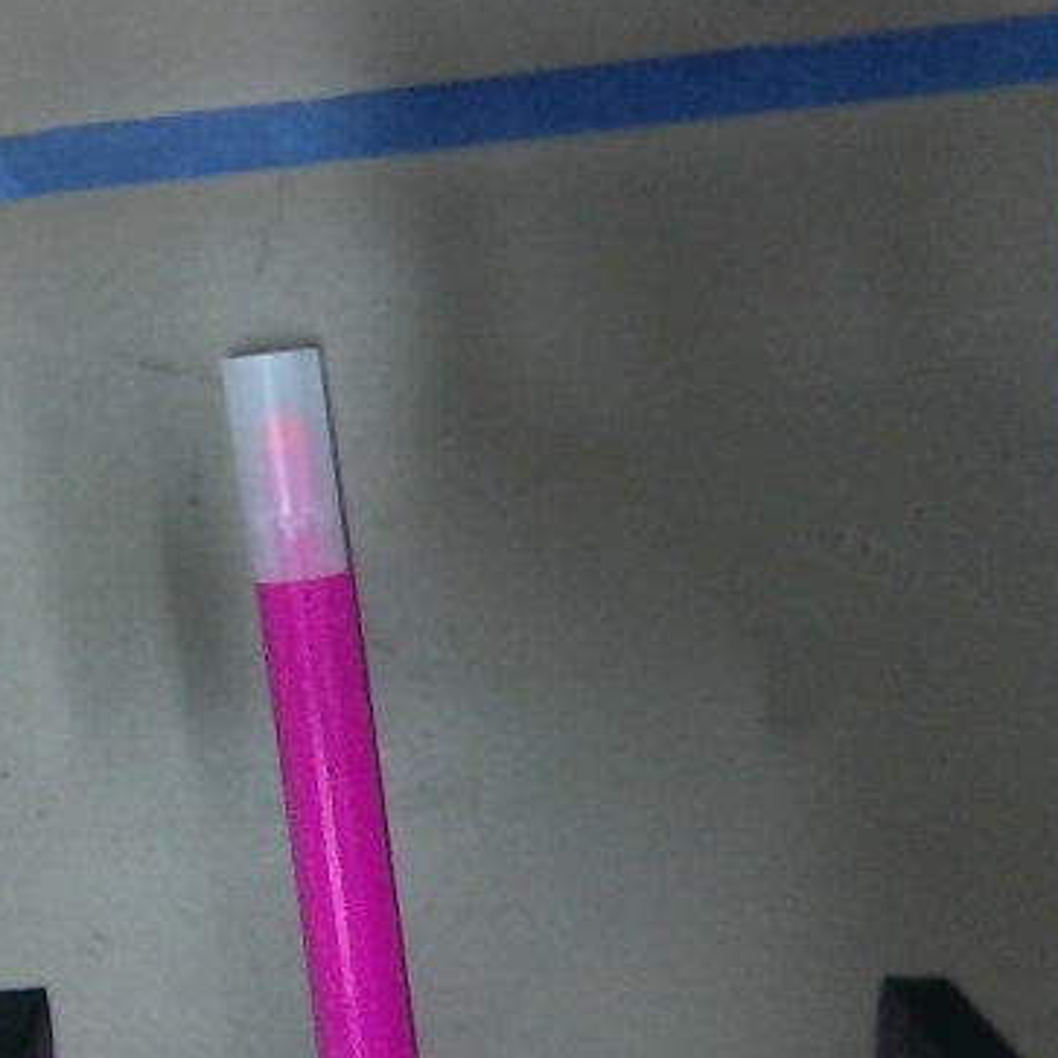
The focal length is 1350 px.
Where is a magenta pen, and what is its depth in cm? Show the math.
Pixel: (336, 846)
Edge pixels: (277, 765), (378, 751)
Span in pixels = √((378 − 277)² + (765 − 751)²) = 102 px
Actual span ≈ 1.6 cm
Distance = focal length × actual span ÷ span in pixels = 1350 × 1.6 ÷ 102 = 21.2 cm
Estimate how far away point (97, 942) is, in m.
0.217
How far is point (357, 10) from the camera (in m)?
0.195
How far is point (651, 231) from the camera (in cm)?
19.7
